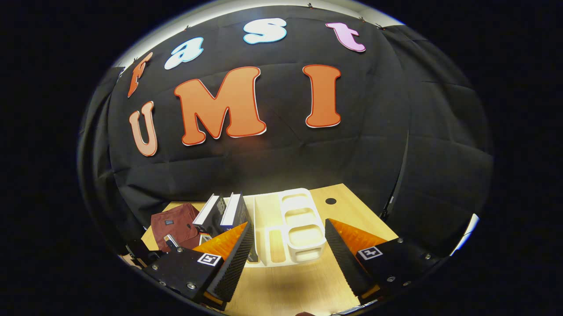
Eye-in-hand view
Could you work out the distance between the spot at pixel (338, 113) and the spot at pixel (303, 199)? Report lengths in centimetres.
Around 48.3 cm.
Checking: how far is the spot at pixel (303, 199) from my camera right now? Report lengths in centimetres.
Around 45.1 cm.
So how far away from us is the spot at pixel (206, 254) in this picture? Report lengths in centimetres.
Around 6.5 cm.
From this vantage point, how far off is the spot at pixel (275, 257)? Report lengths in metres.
Around 0.360 m.
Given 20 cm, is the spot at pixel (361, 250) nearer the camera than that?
Yes.
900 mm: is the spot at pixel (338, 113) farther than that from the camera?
No.
